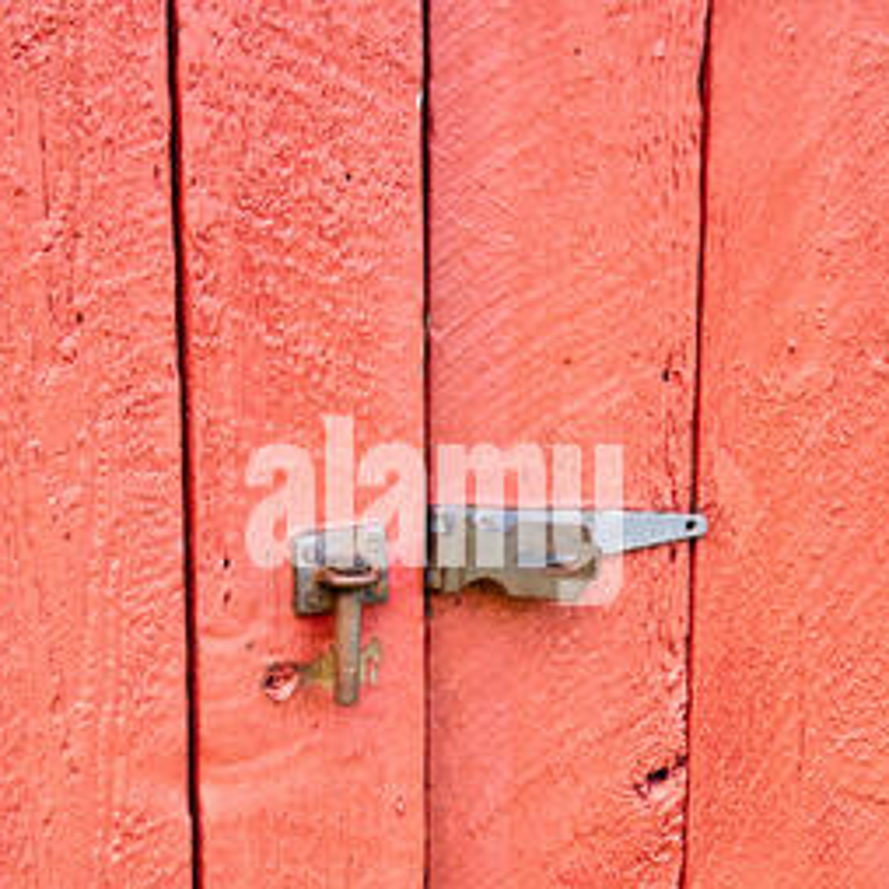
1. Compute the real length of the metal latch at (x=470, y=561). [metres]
0.215 m
